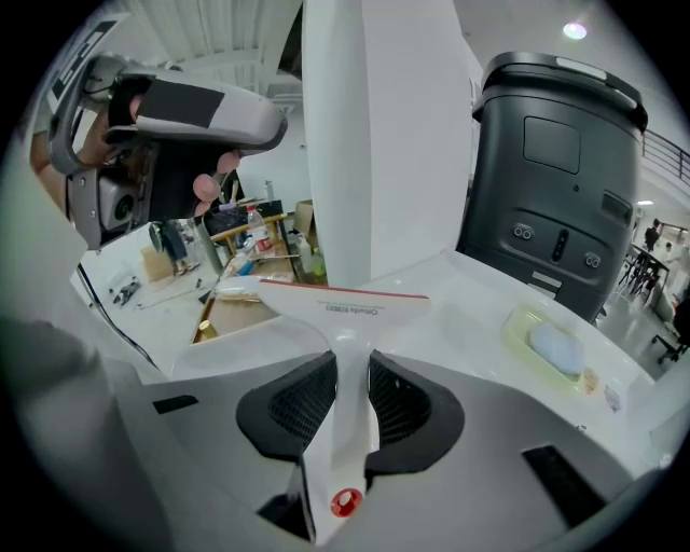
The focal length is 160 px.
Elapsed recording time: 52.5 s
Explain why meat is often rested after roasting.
Resting lets the juices settle back through the meat, so less is lost when it is carved.
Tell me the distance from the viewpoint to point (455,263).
26.8 cm
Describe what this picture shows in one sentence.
A fisheye view shows a gripper holding a white squeegee over a white sink counter with a soap dish, with another handheld device, a dark grey machine and a cluttered table in the room beyond.
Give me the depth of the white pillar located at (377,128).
13.7 cm
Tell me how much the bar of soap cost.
Can't tell from the photo.
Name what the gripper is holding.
A white squeegee.
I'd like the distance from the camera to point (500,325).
16.1 cm
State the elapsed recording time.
The elapsed recording time is 52.5 seconds.
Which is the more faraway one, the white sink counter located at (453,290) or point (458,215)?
Point (458,215)
